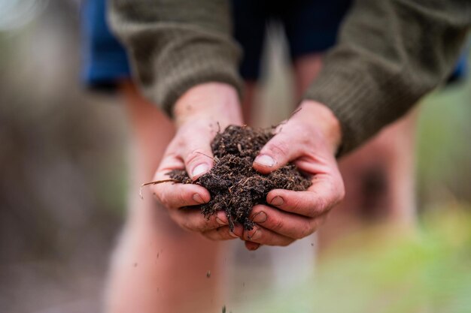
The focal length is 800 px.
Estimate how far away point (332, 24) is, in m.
1.072
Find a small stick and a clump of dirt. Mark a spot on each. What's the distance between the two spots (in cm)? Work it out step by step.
Small stick: pixel (155, 183), depth ≈ 80.7 cm
Clump of dirt: pixel (241, 175), depth ≈ 78.1 cm
Gap in the image plane ≈ 8.8 cm
Depth gap = 80.7 - 78.1 = 2.6 cm
Total distance = √(gap in the image plane² + depth gap²) = √(8.8² + 2.6²) = 9.2 cm
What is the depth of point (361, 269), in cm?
89.8
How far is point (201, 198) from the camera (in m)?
0.755
